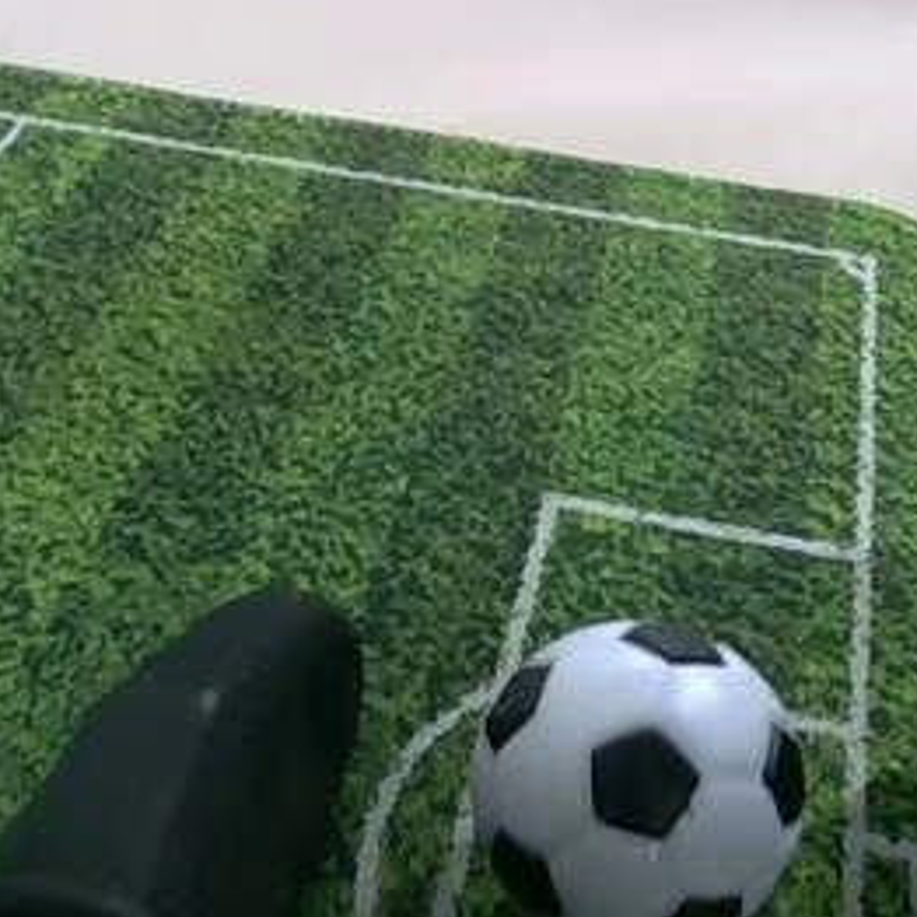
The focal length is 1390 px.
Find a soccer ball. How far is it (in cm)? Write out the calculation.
Pixel: (638, 775)
Edge pixels: (474, 791), (803, 791)
Apparent size = 803 - 474 = 329 px
Real size: about 2.3 cm
Distance = focal length * real size / apparent size = 1390 * 2.3 / 329 = 9.7 cm
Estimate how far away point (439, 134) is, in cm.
18.0
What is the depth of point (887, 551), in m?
0.134
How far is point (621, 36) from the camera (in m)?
0.211
